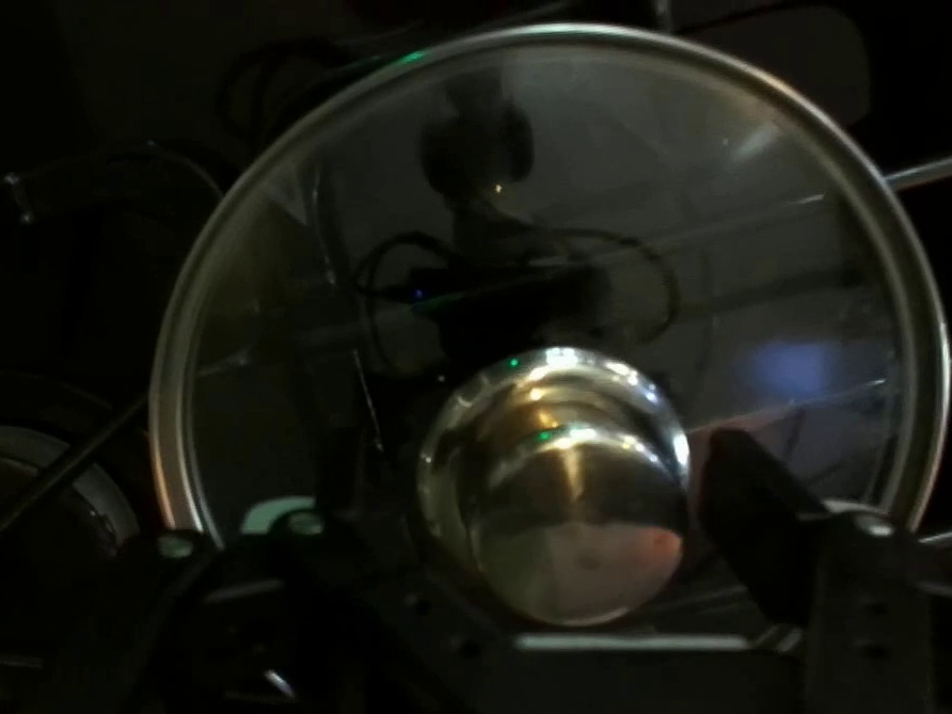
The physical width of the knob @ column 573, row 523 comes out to 5.7 centimetres.
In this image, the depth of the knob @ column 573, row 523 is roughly 15.2 centimetres.
